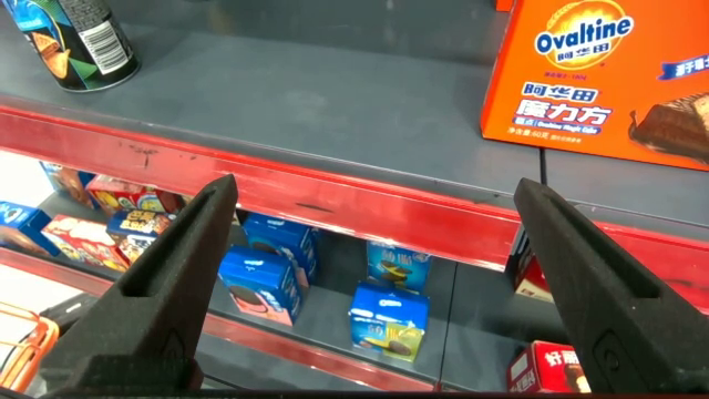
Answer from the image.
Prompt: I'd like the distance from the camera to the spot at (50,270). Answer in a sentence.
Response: I'd estimate 0.697 m.

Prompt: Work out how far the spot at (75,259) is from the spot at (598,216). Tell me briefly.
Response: Just about 0.823 m.

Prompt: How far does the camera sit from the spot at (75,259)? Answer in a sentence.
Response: That's 0.679 m.

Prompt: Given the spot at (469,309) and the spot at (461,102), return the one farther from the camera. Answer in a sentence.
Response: I think the spot at (469,309).

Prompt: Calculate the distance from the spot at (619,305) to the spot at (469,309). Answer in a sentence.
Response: I'd say 0.573 m.

